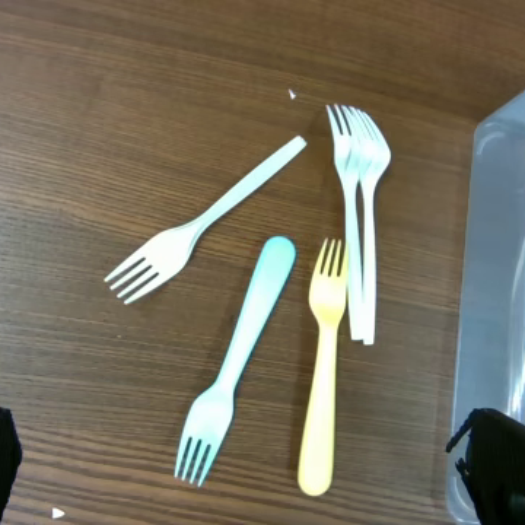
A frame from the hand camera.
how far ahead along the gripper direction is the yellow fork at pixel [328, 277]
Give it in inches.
approx. 8.2 in

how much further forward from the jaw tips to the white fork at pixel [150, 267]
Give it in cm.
approx. 19.2 cm

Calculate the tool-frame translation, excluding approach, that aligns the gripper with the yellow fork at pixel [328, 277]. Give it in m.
right 0.056 m / down 0.075 m

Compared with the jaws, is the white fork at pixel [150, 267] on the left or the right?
left

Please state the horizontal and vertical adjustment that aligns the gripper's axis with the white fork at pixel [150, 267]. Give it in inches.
left 2.3 in / down 2.3 in

